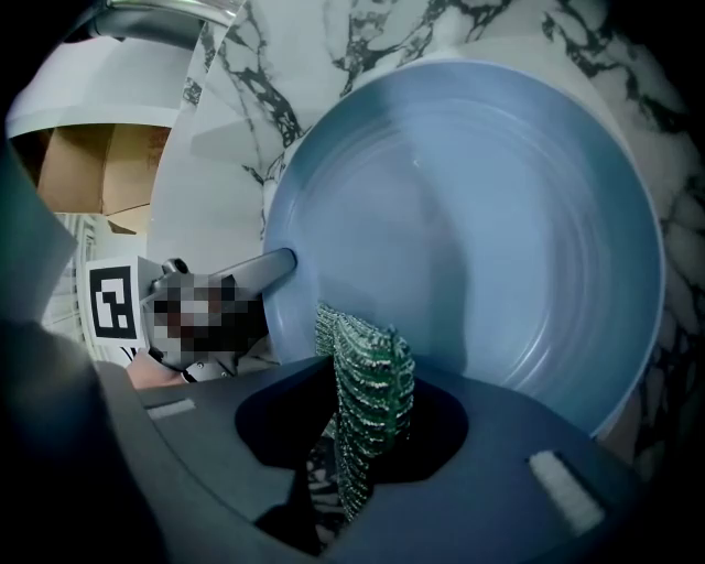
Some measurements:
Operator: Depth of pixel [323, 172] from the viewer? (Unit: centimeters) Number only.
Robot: 12.5
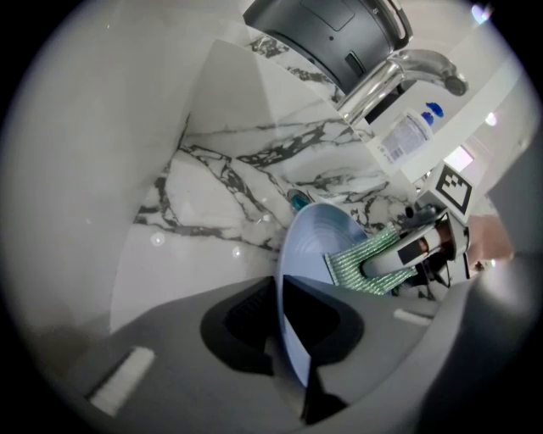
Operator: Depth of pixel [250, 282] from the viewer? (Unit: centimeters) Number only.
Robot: 9.1
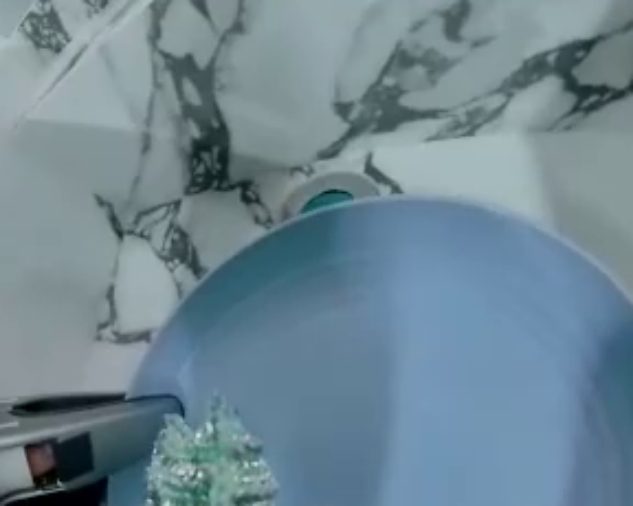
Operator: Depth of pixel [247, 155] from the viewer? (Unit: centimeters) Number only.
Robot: 22.0
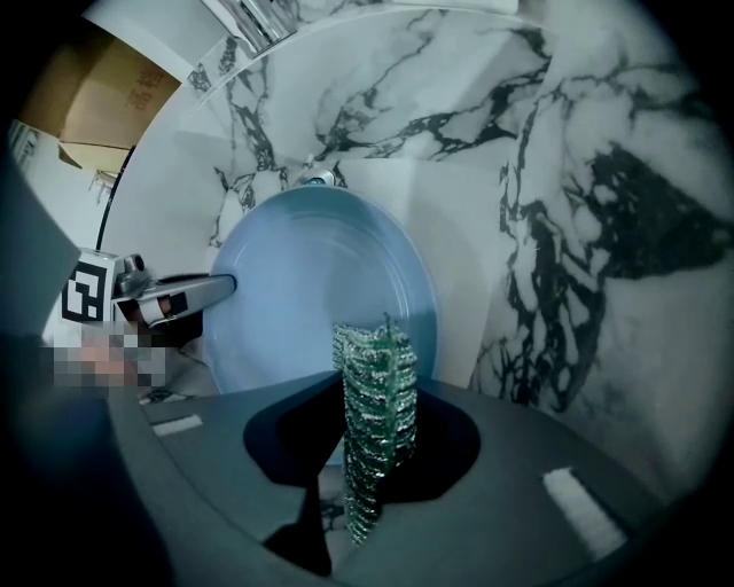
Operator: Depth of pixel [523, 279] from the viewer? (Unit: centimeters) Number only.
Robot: 7.9
